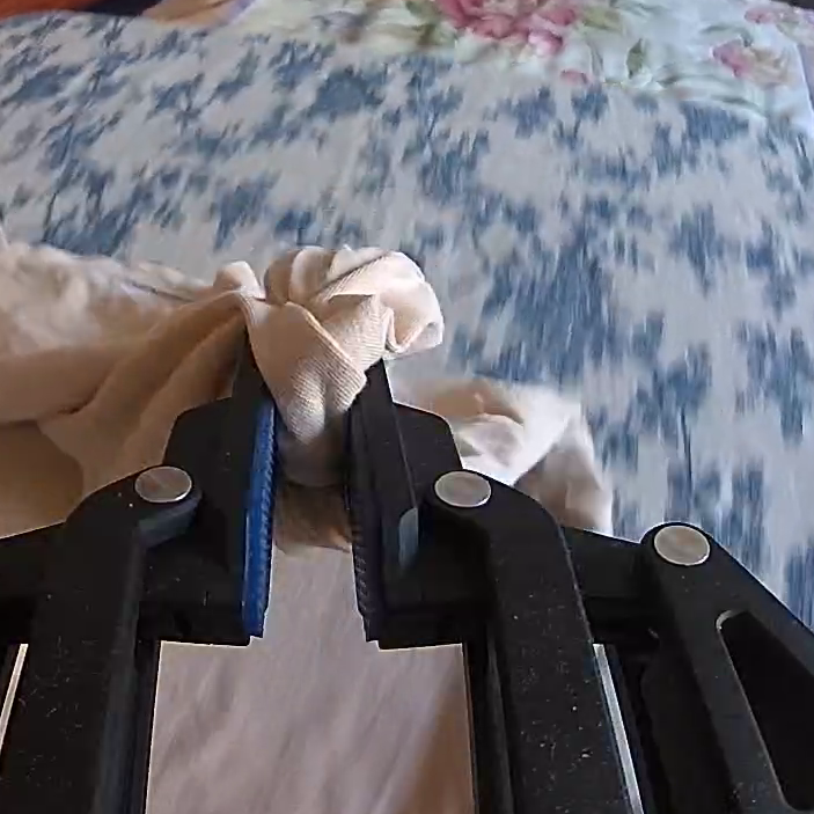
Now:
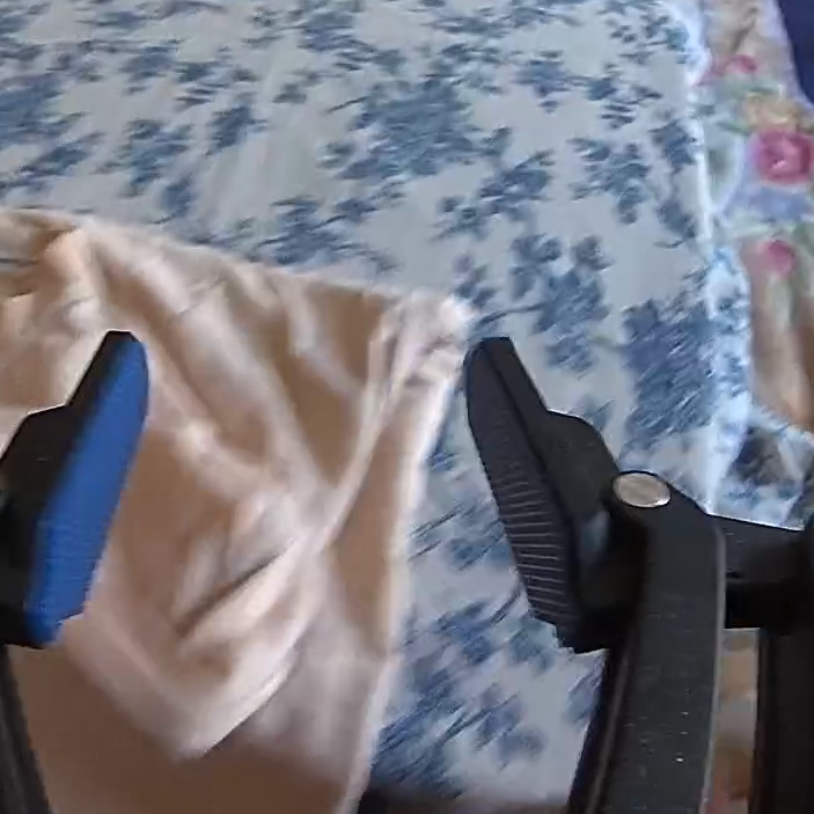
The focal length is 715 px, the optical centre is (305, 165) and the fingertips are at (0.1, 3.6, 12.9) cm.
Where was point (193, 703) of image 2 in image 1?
out of view
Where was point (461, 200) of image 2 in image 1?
[608, 410]
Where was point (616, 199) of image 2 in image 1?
[779, 412]
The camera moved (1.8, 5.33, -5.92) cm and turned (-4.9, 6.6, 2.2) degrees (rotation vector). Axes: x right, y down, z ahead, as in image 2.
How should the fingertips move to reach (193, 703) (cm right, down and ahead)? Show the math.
Same point in image 1: out of view, so can't triangulate
Depth by eye: about 15.1 cm
Right of the camera: about -3.0 cm
Down from the camera: about 14.5 cm
From the fingertips = (right, down, depth) - fingertips = (-3.0, 14.5, 15.1) - (0.1, 3.6, 12.9) = (-3.1, 10.9, 2.2) cm
If I closed now, would that point be between the fingertips? no
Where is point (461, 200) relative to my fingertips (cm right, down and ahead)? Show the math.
Same point in image 1: (608, 410)
Lens distortion: too large to triangulate
Depth by eye: about 31.2 cm
Right of the camera = (x - centre x) * depth / focal length = (461 - 305) * 31.2 / 715 = 6.8 cm
Down from the camera = (y - centre y) * depth / focal length = (200 - 165) * 31.2 / 715 = 1.5 cm
From the fingertips = (right, down, depth) - fingertips = (6.8, 1.5, 31.2) - (0.1, 3.6, 12.9) = (6.7, -2.1, 18.3) cm
If I closed now, would that point be between the fingertips? no
